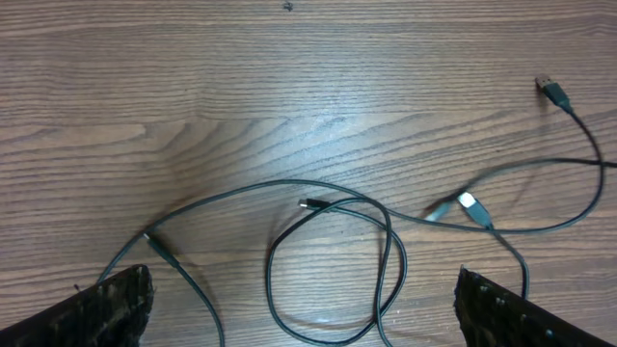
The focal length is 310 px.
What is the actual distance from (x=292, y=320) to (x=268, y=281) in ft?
0.155

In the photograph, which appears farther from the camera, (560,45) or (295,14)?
(560,45)

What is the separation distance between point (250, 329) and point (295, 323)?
0.045 metres

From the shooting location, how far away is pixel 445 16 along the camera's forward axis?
1.057 ft

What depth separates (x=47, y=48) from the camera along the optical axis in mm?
272

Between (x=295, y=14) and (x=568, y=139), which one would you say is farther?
(x=568, y=139)

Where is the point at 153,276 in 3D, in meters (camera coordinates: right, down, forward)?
(-0.145, 0.095, 0.291)

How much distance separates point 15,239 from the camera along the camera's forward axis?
10.77 inches

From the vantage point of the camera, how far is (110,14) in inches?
10.96

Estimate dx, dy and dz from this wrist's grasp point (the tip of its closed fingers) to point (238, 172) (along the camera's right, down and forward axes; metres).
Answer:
(-0.066, -0.035, 0.203)

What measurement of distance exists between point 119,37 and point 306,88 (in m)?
0.175

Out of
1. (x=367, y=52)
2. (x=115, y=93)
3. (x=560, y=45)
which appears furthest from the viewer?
(x=560, y=45)

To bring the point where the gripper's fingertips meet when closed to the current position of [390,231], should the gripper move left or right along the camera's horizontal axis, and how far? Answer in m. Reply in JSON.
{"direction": "right", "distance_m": 0.084}

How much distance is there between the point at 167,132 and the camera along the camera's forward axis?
11.35 inches

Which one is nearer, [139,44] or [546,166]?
[139,44]

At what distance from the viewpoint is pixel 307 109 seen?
30.5cm

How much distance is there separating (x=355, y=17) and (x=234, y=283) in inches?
11.26

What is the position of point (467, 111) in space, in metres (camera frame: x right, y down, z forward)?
(0.166, -0.066, 0.329)

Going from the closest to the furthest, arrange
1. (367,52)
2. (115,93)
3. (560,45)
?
1. (115,93)
2. (367,52)
3. (560,45)

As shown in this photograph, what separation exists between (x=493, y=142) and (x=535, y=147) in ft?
0.172

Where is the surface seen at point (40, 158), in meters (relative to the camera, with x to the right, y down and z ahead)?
(-0.237, -0.014, 0.274)

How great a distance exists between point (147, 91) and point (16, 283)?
0.674 feet

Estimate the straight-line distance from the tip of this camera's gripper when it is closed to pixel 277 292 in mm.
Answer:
230

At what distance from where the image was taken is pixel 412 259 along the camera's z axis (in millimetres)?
326

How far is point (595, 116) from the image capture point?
0.351 meters

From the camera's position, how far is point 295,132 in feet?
0.999

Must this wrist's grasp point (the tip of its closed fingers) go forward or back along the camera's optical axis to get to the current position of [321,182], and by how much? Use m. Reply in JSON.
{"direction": "forward", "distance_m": 0.214}
